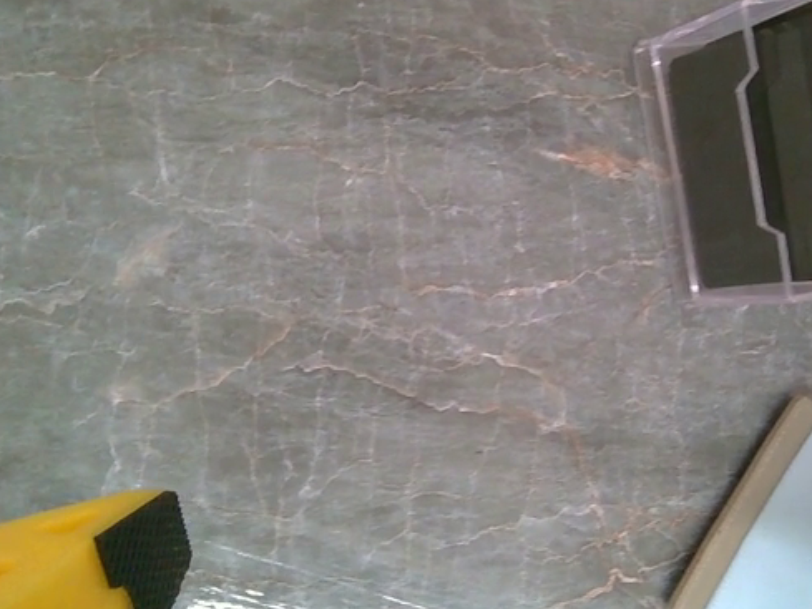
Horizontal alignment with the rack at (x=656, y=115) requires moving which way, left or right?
The lateral correction needed for the rack at (x=656, y=115) is to the right.

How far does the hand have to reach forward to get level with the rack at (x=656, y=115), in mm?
The remaining forward travel before the fingers are even with the rack at (x=656, y=115) is 192 millimeters.

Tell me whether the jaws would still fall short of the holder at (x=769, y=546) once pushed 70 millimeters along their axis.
yep

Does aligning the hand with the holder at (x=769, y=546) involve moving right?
yep

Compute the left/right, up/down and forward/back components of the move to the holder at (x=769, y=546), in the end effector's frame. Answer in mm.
The TCP reaches the holder at (x=769, y=546) after a tool-frame translation of 109 millimeters right, 140 millimeters down and 123 millimeters forward.

